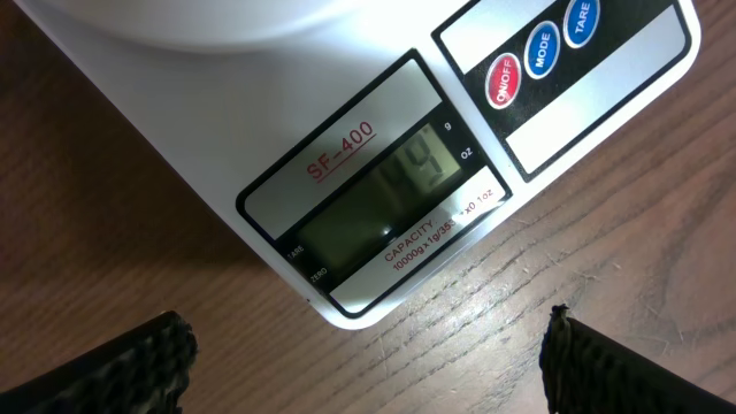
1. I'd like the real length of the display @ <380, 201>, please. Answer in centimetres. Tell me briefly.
Tip to tip, the display @ <380, 201> measures about 5 centimetres.
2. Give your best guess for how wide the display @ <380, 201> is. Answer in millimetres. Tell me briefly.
Width-wise, the display @ <380, 201> comes in at 20 millimetres.
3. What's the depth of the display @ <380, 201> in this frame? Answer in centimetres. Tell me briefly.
Looking through the camera, the display @ <380, 201> is about 11 centimetres away.
